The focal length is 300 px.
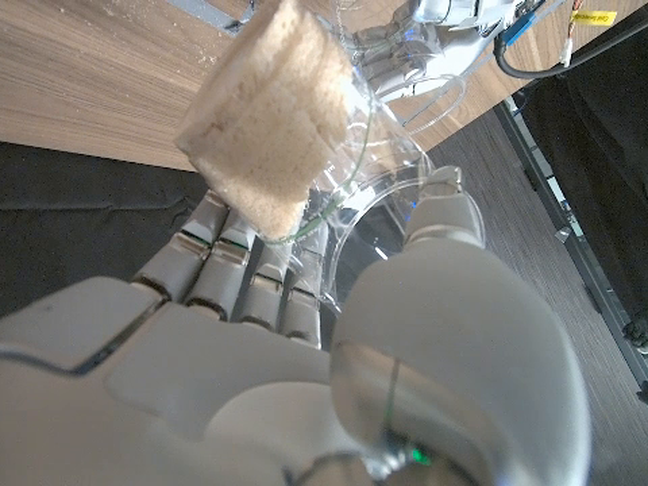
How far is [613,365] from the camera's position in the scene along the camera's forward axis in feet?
4.972

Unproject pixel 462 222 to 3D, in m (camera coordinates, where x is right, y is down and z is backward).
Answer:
(0.040, -0.006, -0.094)

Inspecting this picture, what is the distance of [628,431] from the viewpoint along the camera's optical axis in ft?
4.990

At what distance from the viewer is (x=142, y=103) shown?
395 millimetres

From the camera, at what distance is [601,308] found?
58.53 inches

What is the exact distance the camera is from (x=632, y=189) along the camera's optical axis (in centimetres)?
98.6

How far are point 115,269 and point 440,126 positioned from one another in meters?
0.774

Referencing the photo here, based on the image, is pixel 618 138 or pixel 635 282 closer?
pixel 618 138

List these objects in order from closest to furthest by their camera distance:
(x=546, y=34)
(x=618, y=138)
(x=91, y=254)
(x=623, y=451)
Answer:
(x=91, y=254)
(x=546, y=34)
(x=618, y=138)
(x=623, y=451)

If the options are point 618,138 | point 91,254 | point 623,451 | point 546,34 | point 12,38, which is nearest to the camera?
point 12,38

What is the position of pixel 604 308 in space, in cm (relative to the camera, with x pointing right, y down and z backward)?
(123.3, 27.4, -147.8)

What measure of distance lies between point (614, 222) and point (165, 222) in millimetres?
1374

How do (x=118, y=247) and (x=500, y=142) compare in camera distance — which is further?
(x=500, y=142)

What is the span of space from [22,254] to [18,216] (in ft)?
0.159

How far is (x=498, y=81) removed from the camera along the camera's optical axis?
0.712 metres

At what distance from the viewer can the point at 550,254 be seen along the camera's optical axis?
158.8cm

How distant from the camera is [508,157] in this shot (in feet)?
5.332

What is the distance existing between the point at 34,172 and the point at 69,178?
0.129ft

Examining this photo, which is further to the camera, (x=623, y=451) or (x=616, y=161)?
(x=623, y=451)

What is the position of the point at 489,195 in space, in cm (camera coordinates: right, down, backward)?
(84.0, -22.6, -166.6)

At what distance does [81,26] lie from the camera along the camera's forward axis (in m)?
0.289

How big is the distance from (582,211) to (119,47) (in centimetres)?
143.6

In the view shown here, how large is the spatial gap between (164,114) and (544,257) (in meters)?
1.768
